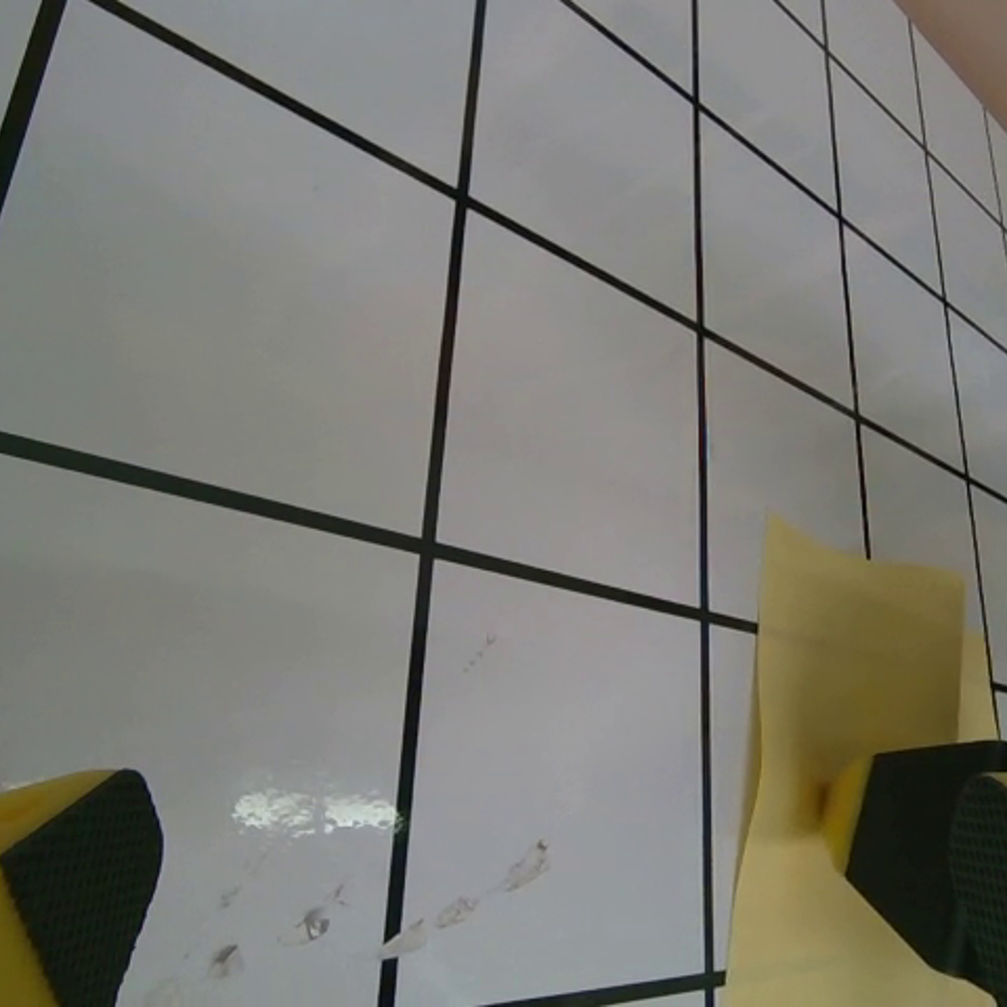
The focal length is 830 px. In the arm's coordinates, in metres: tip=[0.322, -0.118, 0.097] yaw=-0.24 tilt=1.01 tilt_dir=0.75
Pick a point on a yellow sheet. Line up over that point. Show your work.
Yellow sheet: at (846, 672)
Spot straight below the gripper: (248, 801)
Error right in the image ≈ 0.214 m
Error up in the image ≈ 0.043 m
Image right, in the arm's axes = (cos(yaw), sin(yaw)) = (cos(-0.24), sin(-0.24)) = (0.971, -0.238)
Image up, in the arm's axes = (-sin(yaw), cos(yaw)) = (0.238, 0.971)
Move = error right * image right + error up * image up = 0.214 * (0.971, -0.238) + 0.043 * (0.238, 0.971) = (0.218, -0.009) m
Goal = tip + move = (0.322, -0.118) + (0.218, -0.009) = (0.540, -0.127) m
Length of the move = sqrt(0.218^2 + (-0.009)^2) = 0.218 m
Lined up before the move (within 0.02 m)? 0.218 >= 0.02, so no
